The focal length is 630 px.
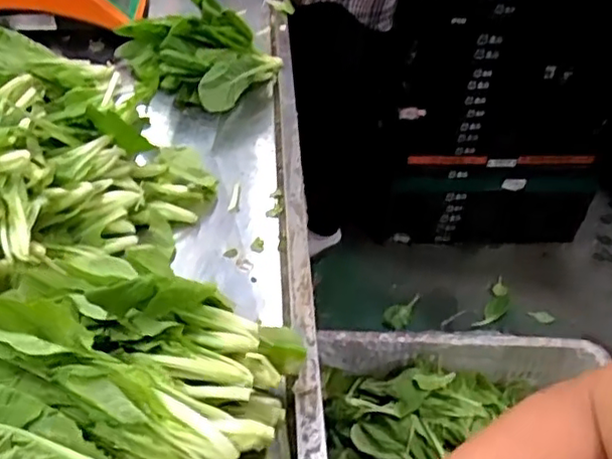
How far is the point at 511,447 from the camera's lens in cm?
33.6

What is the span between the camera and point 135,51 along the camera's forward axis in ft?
2.744

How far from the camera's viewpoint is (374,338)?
1.159 metres

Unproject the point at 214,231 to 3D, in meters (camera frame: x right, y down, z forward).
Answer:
(-0.092, 0.001, 0.638)

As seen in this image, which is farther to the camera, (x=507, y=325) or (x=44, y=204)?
(x=507, y=325)

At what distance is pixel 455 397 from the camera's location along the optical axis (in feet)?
3.740

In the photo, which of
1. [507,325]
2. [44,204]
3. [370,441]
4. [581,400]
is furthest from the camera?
[507,325]

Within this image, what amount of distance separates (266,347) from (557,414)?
0.214 m

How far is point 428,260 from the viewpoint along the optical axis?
1.688 m

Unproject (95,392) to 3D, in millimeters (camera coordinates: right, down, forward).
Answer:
(-116, 89, 352)

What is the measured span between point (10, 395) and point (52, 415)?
0.086 feet

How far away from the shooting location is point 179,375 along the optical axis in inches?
16.52

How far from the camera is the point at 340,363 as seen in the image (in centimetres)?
117.4

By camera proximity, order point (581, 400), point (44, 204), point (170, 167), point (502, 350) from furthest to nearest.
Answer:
point (502, 350), point (170, 167), point (44, 204), point (581, 400)

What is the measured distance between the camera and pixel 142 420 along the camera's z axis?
359 mm

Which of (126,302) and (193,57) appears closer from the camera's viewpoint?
(126,302)

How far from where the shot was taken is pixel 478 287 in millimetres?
1624

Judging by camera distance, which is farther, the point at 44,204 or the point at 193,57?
the point at 193,57

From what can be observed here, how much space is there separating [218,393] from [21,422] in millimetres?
115

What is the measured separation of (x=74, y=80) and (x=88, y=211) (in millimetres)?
263

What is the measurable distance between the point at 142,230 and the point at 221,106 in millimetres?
231

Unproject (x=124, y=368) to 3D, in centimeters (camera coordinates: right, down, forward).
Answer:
(-10.8, 8.2, 37.9)

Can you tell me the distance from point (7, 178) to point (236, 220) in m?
0.220
